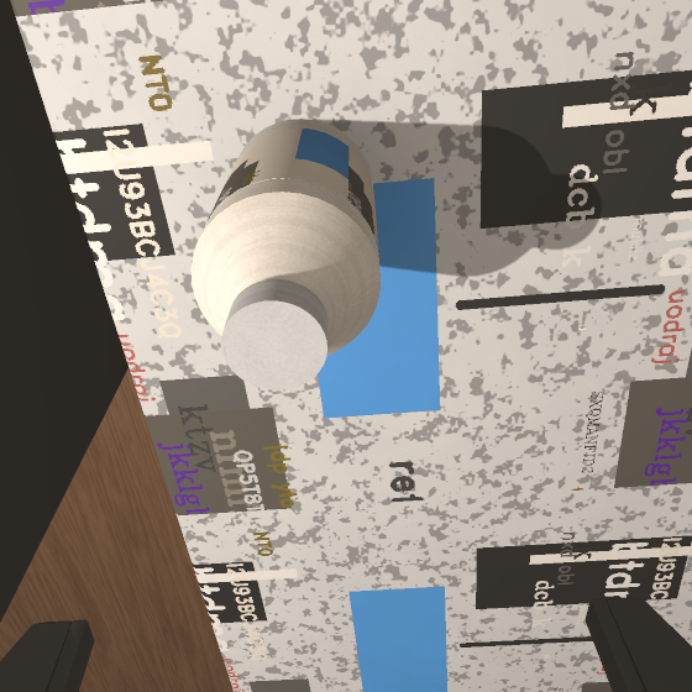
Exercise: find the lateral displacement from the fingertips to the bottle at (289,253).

1.2 cm left or so.

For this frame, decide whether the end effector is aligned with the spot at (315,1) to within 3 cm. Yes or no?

No.

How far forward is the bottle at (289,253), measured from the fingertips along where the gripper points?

11.6 cm in the pointing direction.

